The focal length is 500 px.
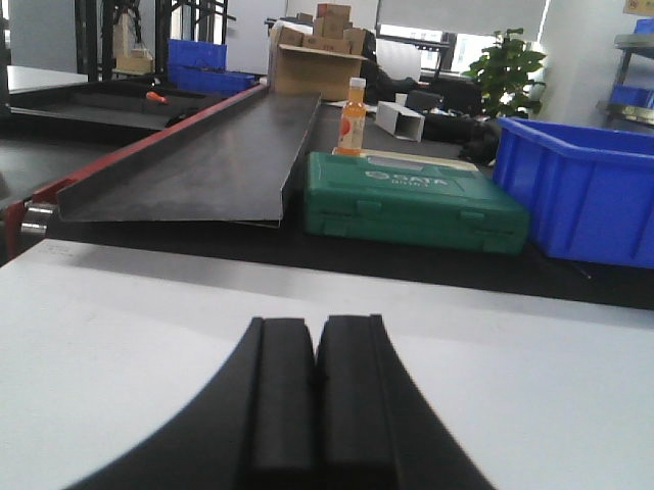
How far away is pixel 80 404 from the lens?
427mm

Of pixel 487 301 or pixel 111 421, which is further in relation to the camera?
pixel 487 301

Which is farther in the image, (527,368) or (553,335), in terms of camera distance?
(553,335)

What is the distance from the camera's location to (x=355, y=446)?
7.6cm

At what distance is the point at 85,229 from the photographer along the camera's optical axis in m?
0.751

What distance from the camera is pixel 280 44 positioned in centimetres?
251.8

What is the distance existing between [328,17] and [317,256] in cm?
218.3

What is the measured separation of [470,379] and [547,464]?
0.116 meters

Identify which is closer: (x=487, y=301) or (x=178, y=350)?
(x=178, y=350)

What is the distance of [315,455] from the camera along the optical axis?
76 millimetres

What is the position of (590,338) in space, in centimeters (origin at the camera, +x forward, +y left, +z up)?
(64.4, -34.5, -14.6)

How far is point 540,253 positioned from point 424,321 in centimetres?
27.8

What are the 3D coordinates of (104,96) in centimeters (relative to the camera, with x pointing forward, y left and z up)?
(243.7, 101.5, 60.8)

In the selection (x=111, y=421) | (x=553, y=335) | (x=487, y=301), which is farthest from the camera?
(x=487, y=301)

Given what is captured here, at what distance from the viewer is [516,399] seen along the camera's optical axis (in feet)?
1.663

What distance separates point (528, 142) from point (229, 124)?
0.898m

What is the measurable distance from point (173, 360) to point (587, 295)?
594 millimetres

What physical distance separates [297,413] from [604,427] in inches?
20.06

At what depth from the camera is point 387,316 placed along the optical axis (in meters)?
0.635

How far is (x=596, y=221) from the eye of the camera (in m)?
0.761

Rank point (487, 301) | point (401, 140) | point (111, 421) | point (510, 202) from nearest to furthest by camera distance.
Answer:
point (111, 421) < point (487, 301) < point (510, 202) < point (401, 140)

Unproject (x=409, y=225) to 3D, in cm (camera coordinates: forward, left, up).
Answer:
(75.7, -13.9, -0.3)

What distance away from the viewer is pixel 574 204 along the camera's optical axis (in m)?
0.754
